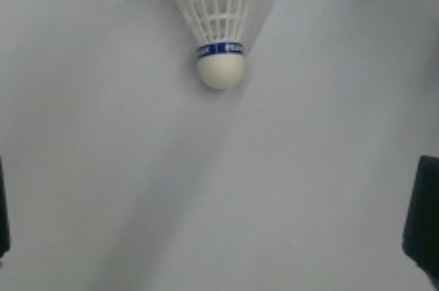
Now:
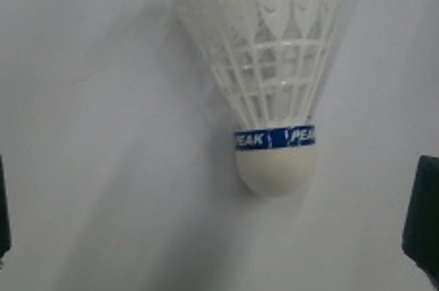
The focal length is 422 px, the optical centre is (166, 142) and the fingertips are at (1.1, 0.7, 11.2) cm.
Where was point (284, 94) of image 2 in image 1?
[221, 23]
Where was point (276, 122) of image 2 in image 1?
[217, 40]
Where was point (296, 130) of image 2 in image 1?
[228, 44]
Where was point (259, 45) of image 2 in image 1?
out of view
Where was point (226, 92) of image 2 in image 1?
[191, 26]
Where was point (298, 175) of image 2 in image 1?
[232, 71]
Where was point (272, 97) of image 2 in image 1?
[214, 26]
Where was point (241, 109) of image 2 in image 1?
[199, 35]
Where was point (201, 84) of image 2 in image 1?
[181, 30]
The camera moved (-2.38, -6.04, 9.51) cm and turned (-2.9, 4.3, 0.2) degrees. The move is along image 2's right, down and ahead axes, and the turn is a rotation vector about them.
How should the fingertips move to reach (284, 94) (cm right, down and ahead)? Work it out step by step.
In image 1: (221, 23)
Lens distortion: small
Without the rotation = (221, 23) rotated by (2.9, -4.3, -0.2) degrees = (189, 0)
Shift in x = 189 − 284 = -95 px
Pixels from centre = 189 − 166 = 23 px
Depth = (focal length × move right − pixels from centre × move ahead) ÷ shift = (422 × (-2.38) − 23 × 9.51) ÷ (-95) = (-1004.36 − 218.73) ÷ (-95) = -1223.09 ÷ (-95) = 12.9 cm
Right of the camera = (x − centre x) × depth ÷ focal length = (284 − 166) × 12.9 ÷ 422 = 3.6 cm
Down from the camera = (y − centre y) × depth ÷ focal length = (94 − 142) × 12.9 ÷ 422 = -1.5 cm
Offset = (right, down, depth) − fingertips = (3.6, -1.5, 12.9) − (1.1, 0.7, 11.2) = (2.5, -2.2, 1.7) cm
Would the fingertips close on that exact spot? no
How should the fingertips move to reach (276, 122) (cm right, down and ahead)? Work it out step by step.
In image 1: (217, 40)
Lens distortion: small
Without the rotation = (217, 40) rotated by (2.9, -4.3, -0.2) degrees = (185, 18)
Shift in y = 18 − 122 = -104 px
Pixels from centre = 18 − 142 = -124 px
Depth = (focal length × move down − pixels from centre × move ahead) ÷ shift = (422 × (-6.04) − (-124) × 9.51) ÷ (-104) = (-2548.88 − (-1179.24)) ÷ (-104) = -1369.64 ÷ (-104) = 13.2 cm
Right of the camera = (x − centre x) × depth ÷ focal length = (276 − 166) × 13.2 ÷ 422 = 3.4 cm
Down from the camera = (y − centre y) × depth ÷ focal length = (122 − 142) × 13.2 ÷ 422 = -0.6 cm
Offset = (right, down, depth) − fingertips = (3.4, -0.6, 13.2) − (1.1, 0.7, 11.2) = (2.3, -1.3, 2.0) cm
Would the fingertips close on that exact spot? no
